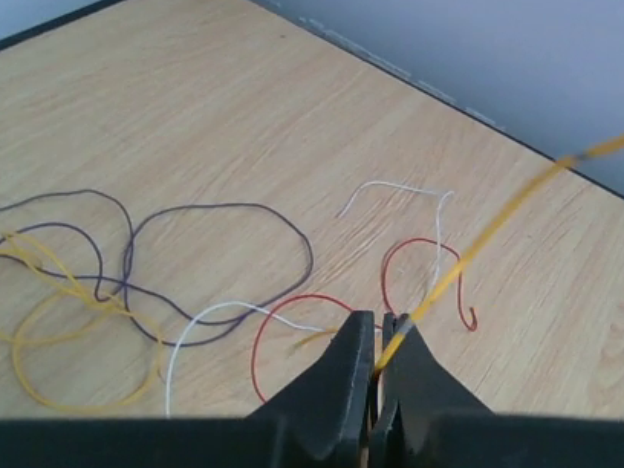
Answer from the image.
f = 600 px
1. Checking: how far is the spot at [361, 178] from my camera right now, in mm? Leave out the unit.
533
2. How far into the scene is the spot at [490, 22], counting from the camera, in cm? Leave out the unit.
62.7
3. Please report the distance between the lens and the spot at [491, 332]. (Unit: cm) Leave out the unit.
43.9
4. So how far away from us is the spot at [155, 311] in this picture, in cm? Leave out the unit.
41.2
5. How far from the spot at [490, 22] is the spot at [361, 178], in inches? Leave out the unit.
9.7
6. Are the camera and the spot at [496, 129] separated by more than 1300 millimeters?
No.
